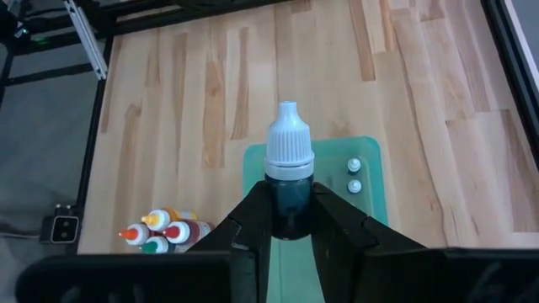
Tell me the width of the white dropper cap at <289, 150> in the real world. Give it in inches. Approximately 0.6 in
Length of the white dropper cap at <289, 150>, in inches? Approximately 1.0 in
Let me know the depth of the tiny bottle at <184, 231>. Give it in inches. Approximately 13.9 in
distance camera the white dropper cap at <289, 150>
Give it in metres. Approximately 0.090 m
